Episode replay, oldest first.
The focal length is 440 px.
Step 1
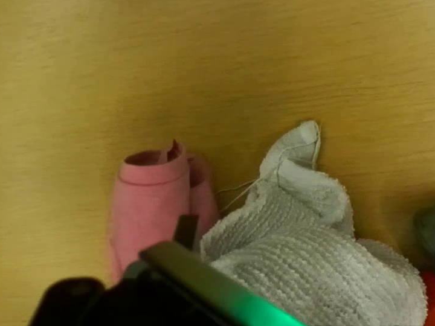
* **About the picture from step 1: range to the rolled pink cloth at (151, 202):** 11 inches
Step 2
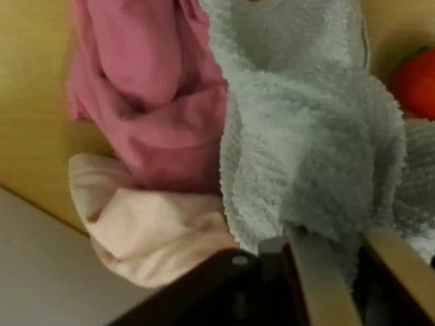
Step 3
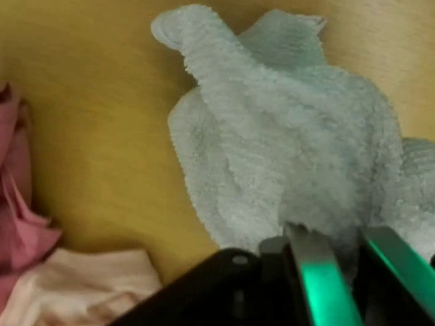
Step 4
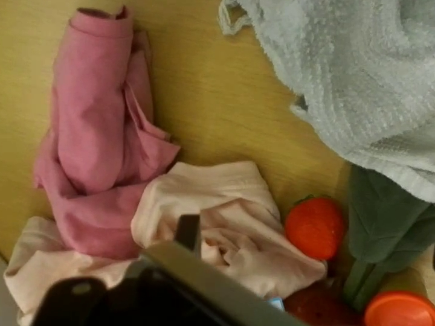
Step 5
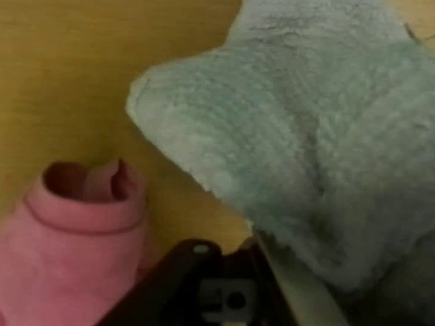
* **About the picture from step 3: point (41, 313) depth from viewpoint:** 12 inches
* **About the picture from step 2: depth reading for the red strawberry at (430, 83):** 11 inches
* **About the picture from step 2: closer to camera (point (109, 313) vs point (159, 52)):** point (159, 52)
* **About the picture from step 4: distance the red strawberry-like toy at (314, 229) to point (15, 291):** 10 inches
